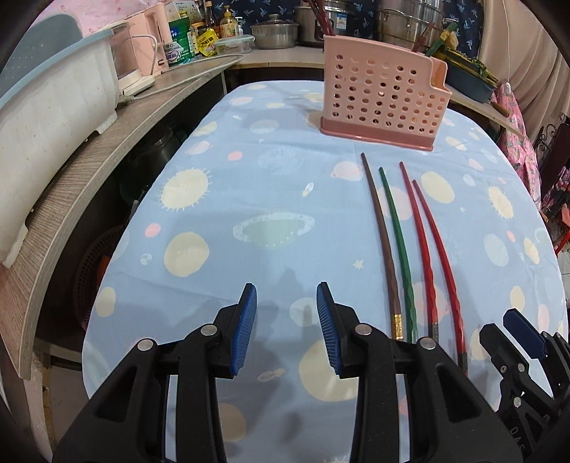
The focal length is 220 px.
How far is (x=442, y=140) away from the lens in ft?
0.965

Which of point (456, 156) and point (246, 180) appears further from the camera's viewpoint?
point (456, 156)

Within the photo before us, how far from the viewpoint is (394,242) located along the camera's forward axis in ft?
0.617

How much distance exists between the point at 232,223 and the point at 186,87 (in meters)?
0.303

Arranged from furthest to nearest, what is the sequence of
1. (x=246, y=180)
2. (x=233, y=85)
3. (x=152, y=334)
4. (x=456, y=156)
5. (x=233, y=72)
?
(x=233, y=85) → (x=233, y=72) → (x=456, y=156) → (x=246, y=180) → (x=152, y=334)

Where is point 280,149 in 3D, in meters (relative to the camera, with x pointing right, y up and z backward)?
(-0.007, 0.105, -0.270)

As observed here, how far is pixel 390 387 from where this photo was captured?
47 mm

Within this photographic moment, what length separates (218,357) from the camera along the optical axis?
0.066m

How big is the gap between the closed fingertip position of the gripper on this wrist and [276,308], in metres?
0.039

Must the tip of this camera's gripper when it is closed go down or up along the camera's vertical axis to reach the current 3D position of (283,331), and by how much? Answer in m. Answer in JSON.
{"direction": "down", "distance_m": 0.040}

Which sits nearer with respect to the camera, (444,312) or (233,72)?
(444,312)

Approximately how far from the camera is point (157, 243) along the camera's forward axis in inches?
7.75

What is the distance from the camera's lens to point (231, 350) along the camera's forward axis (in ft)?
0.229

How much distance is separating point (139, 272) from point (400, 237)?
25.5cm

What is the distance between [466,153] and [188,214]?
0.450m

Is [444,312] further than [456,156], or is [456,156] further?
[456,156]

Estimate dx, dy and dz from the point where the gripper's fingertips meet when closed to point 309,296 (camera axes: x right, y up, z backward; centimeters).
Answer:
(1.9, -1.6, -3.4)

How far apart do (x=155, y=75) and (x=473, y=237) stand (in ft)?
2.620

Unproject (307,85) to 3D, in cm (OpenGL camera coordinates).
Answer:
(5.0, 34.0, -42.9)

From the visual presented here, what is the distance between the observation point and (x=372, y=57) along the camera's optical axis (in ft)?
0.598

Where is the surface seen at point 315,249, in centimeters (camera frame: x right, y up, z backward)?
(2.6, -1.6, -18.8)

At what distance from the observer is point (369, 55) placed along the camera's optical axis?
0.595 ft

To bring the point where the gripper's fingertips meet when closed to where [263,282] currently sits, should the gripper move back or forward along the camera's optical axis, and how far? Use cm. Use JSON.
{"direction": "forward", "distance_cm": 4.2}

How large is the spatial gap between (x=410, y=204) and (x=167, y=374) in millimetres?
251

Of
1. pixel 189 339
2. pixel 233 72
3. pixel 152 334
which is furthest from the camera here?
pixel 233 72

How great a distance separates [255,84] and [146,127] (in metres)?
0.326

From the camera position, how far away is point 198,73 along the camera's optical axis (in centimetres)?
36.4
